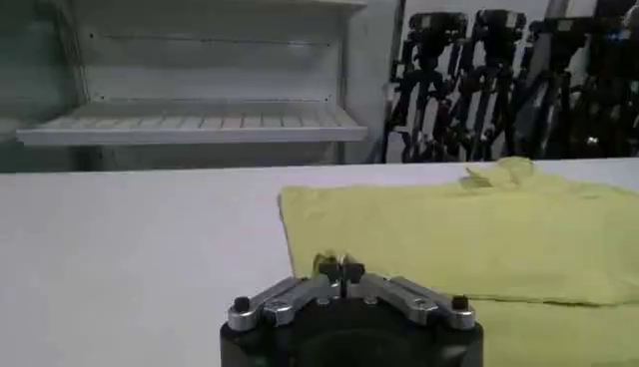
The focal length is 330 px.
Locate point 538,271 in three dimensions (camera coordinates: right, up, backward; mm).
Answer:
(200, -77, -300)

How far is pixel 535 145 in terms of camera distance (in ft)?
4.06

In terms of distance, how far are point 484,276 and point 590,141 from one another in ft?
3.81

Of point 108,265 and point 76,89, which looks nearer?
point 108,265

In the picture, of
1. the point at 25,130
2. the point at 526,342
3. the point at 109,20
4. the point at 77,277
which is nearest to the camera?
the point at 526,342

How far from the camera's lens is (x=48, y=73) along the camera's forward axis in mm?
957

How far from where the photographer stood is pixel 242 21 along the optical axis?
3.641 feet

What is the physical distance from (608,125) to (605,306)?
1309 mm

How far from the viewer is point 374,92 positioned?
2.968ft

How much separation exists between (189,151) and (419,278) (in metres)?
1.11

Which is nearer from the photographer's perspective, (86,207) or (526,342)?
(526,342)

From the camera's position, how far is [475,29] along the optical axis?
3.407ft

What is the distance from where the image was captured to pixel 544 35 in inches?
48.38

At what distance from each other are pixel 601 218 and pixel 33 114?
48.66 inches

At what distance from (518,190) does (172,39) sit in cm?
111.4

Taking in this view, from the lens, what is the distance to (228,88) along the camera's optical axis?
1188 millimetres

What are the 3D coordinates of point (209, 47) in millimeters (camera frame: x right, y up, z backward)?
(-381, 480, -1122)

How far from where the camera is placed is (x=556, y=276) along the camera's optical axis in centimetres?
29.4

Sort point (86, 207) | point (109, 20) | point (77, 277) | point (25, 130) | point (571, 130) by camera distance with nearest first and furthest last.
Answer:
point (77, 277) < point (86, 207) < point (25, 130) < point (109, 20) < point (571, 130)

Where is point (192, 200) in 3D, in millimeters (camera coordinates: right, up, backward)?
(-153, -16, -394)

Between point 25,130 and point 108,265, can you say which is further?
point 25,130

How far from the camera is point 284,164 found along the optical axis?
130.0 cm

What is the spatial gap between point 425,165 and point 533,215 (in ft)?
0.59
